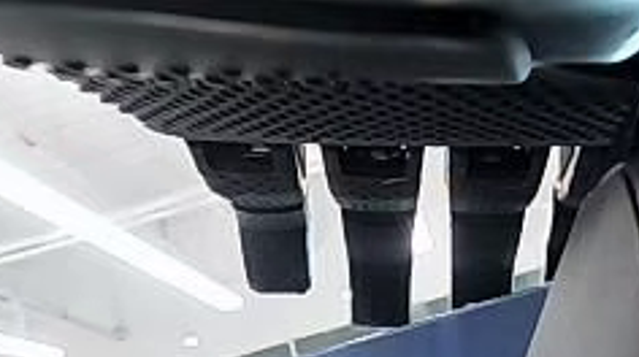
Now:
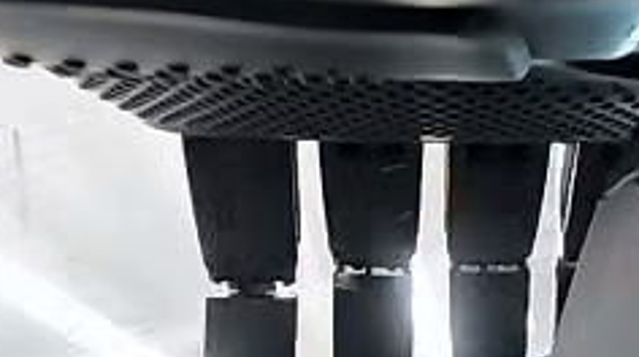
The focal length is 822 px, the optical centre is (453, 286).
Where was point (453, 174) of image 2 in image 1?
on the gripper
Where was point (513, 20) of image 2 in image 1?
on the gripper
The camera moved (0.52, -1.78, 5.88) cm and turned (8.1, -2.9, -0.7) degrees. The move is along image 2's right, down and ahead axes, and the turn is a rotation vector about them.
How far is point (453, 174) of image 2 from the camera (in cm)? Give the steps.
Same point in image 1: it moves with the camera, so can't triangulate
Depth ~ 13.3 cm
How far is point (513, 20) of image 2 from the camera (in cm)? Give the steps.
Same point in image 1: it moves with the camera, so can't triangulate
Depth ~ 6.1 cm
